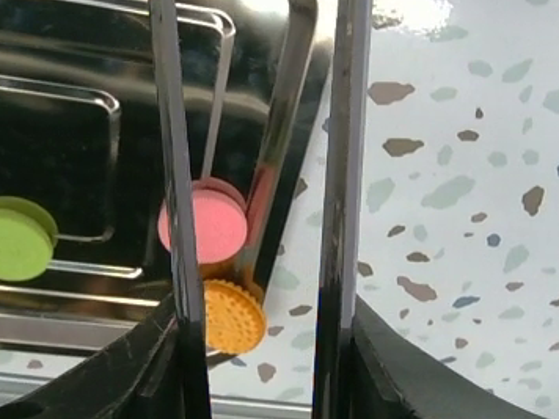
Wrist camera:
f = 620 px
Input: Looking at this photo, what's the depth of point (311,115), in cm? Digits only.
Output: 27.2
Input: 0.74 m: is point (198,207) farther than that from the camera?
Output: No
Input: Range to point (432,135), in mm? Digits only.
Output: 293
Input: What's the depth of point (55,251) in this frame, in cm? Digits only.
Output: 32.4
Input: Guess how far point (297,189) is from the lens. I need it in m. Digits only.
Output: 0.310
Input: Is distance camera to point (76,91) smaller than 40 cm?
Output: Yes
